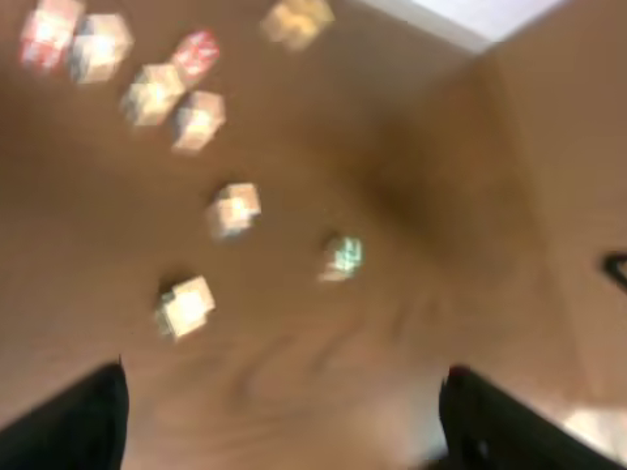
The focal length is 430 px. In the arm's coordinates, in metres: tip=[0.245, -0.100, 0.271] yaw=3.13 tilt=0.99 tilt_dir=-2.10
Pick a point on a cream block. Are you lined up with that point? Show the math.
Cream block: at (184, 307)
Spot straight below the gripper: (49, 389)
Gap right in the image ≈ 0.085 m
Gap up in the image ≈ 0.066 m
Image right, in the arm's axes = (cos(yaw), sin(yaw)) = (cos(3.13), sin(3.13)) = (-1.000, 0.012)
Image up, in the arm's axes = (-sin(yaw), cos(yaw)) = (-0.012, -1.000)
Move = gap right × image right + gap up × image up = 0.085 × (-1.000, 0.012) + 0.066 × (-0.012, -1.000) = (-0.086, -0.065) m
New position = tip + move = (0.245, -0.100) + (-0.086, -0.065) = (0.159, -0.165) m
Length of the move = √((-0.086)² + (-0.065)²) = 0.108 m
Lined up (within 0.02 m)? 0.108 ≥ 0.02, so no
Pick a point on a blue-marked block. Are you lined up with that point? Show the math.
Blue-marked block: at (234, 210)
Spot straight below the gripper: (49, 389)
Gap right in the image ≈ 0.133 m
Gap up in the image ≈ 0.171 m
Image right, in the arm's axes = (cos(yaw), sin(yaw)) = (cos(3.13), sin(3.13)) = (-1.000, 0.012)
Image up, in the arm's axes = (-sin(yaw), cos(yaw)) = (-0.012, -1.000)
Move = gap right × image right + gap up × image up = 0.133 × (-1.000, 0.012) + 0.171 × (-0.012, -1.000) = (-0.135, -0.169) m
New position = tip + move = (0.245, -0.100) + (-0.135, -0.169) = (0.110, -0.269) m
Length of the move = √((-0.135)² + (-0.169)²) = 0.216 m
Lined up (within 0.02 m)? 0.216 ≥ 0.02, so no
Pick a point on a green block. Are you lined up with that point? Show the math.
Green block: at (341, 256)
Spot straight below the gripper: (49, 389)
Gap right in the image ≈ 0.292 m
Gap up in the image ≈ 0.157 m
Image right, in the arm's axes = (cos(yaw), sin(yaw)) = (cos(3.13), sin(3.13)) = (-1.000, 0.012)
Image up, in the arm's axes = (-sin(yaw), cos(yaw)) = (-0.012, -1.000)
Move = gap right × image right + gap up × image up = 0.292 × (-1.000, 0.012) + 0.157 × (-0.012, -1.000) = (-0.294, -0.153) m
New position = tip + move = (0.245, -0.100) + (-0.294, -0.153) = (-0.049, -0.253) m
Length of the move = √((-0.294)² + (-0.153)²) = 0.331 m
Lined up (within 0.02 m)? 0.331 ≥ 0.02, so no
